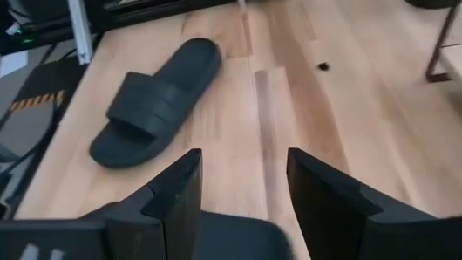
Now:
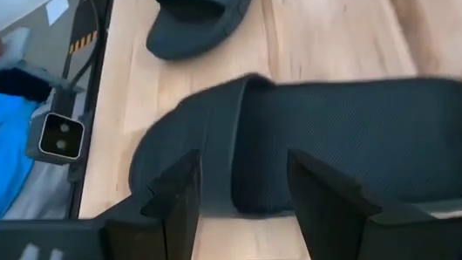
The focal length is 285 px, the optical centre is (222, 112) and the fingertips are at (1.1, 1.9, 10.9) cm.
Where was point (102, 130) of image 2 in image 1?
[26, 213]
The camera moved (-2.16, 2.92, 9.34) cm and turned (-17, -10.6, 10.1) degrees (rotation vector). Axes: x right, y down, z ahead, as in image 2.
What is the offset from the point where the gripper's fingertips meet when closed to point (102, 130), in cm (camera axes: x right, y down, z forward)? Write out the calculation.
Match in image 1: (26, 213)
Lens distortion: small, but the shift is too small to rely on once the turn is undone
Depth by eye ≈ 31.1 cm
Right of the camera = (x - centre x) * depth / focal length = (102 - 222) * 31.1 / 285 = -13.1 cm
Down from the camera = (y - centre y) * depth / focal length = (130 - 112) * 31.1 / 285 = 2.0 cm
From the fingertips = (right, down, depth) - fingertips = (-13.1, 2.0, 31.1) - (1.1, 1.9, 10.9) = (-14.2, 0.1, 20.2) cm
Between the fingers? no
